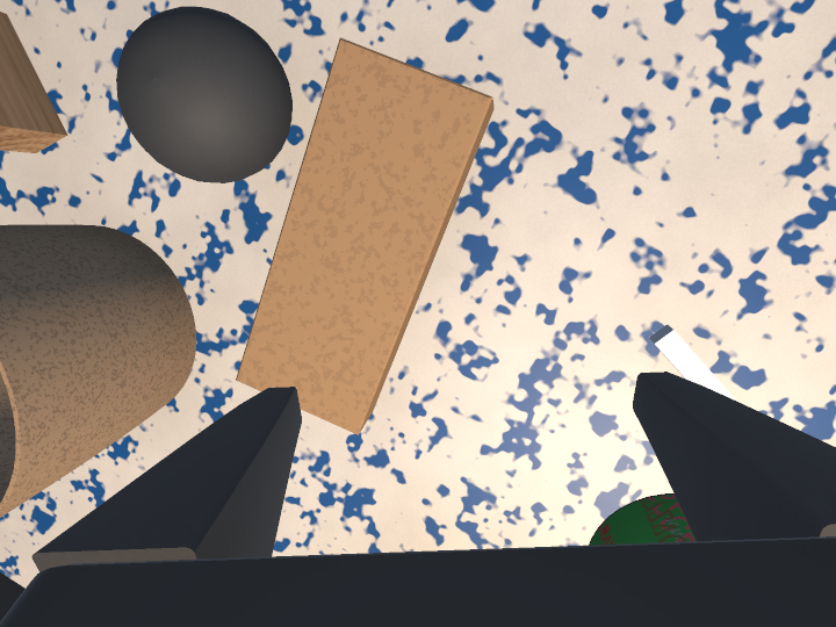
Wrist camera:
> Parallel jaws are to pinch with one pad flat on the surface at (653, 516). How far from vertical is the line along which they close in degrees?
Roughly 90°
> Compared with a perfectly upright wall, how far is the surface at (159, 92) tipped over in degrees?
Roughly 82°
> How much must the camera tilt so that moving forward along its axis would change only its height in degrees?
Roughly 16°
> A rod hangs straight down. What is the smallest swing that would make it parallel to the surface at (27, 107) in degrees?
Roughly 0°
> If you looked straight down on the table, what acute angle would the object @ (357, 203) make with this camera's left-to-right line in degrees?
Roughly 69°
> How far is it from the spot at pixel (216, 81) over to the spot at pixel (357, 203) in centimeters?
Roughly 6 centimetres
